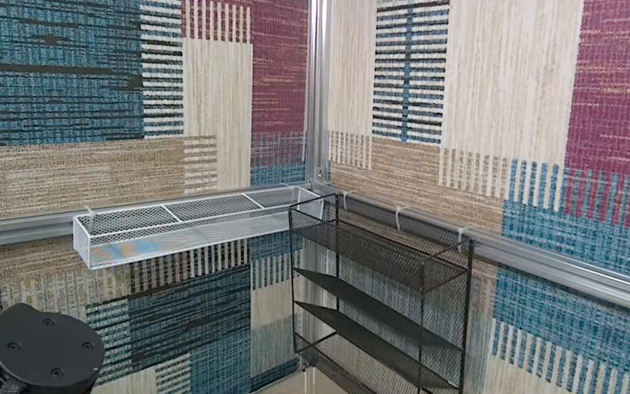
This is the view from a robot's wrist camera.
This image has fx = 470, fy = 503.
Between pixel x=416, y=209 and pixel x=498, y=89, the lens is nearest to pixel x=498, y=89.
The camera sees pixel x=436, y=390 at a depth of 820 mm.
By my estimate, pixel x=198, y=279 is 906 mm from the camera.
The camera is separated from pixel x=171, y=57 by 789 mm.
